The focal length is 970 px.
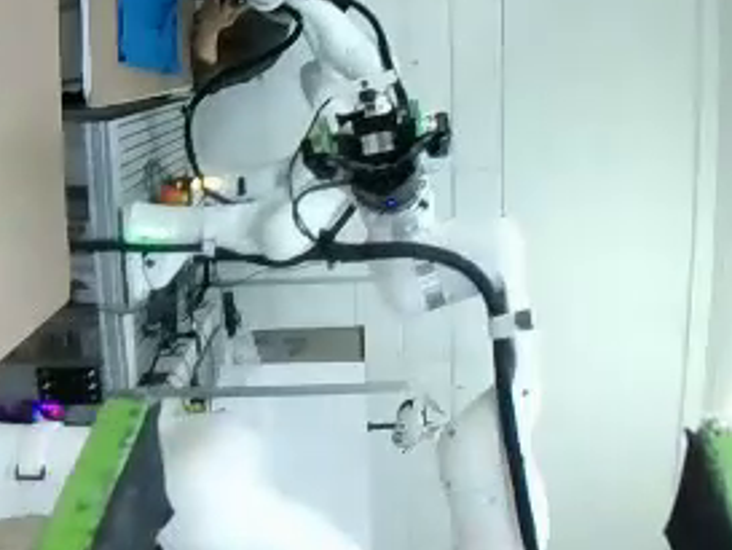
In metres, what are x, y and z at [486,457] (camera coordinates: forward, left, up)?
(1.019, -0.127, -0.194)

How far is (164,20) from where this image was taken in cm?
236.0

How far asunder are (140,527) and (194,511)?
0.822 metres

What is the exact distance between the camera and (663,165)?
3.540m

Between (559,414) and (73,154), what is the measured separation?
8.125 ft

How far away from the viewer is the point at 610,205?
359.0 cm

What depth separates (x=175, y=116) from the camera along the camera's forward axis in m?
2.527

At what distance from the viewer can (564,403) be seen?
12.616 feet

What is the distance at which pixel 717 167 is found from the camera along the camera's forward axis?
3463 millimetres

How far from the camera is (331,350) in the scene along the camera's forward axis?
258.4cm

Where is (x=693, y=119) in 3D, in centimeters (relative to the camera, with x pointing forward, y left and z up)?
(348.8, -122.8, 57.0)

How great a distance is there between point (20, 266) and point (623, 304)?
3034 millimetres

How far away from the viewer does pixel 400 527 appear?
3680 mm

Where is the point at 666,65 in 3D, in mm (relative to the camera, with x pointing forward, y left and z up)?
(3430, -1111, 760)

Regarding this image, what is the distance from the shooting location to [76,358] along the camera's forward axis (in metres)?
2.052
